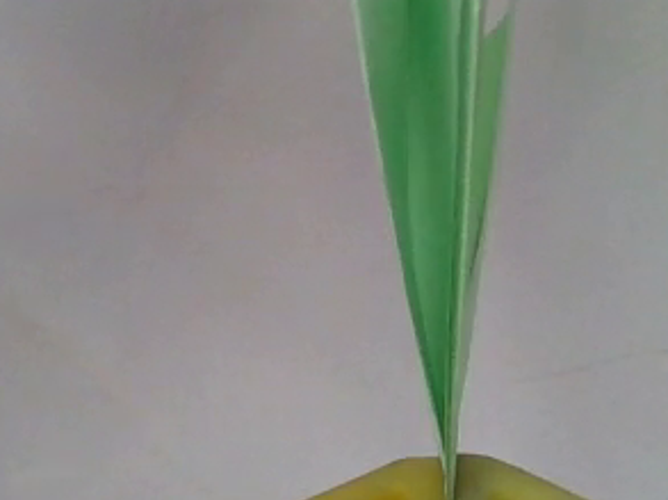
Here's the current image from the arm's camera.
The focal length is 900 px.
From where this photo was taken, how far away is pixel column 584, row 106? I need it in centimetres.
18.5 centimetres

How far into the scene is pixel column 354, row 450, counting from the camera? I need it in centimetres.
21.2 centimetres

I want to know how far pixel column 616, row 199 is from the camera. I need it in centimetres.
17.8 centimetres

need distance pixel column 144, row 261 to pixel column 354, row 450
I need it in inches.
3.6 inches

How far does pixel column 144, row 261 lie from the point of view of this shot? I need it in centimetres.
26.6 centimetres

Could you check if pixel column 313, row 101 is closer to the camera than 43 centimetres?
yep

